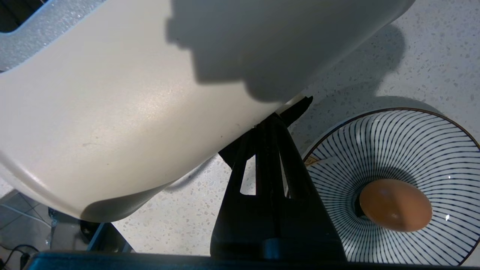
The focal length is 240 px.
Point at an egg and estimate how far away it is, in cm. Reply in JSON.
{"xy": [395, 204], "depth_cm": 19.0}
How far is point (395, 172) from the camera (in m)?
0.220
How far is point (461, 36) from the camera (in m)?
0.209
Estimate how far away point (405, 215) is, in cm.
18.8
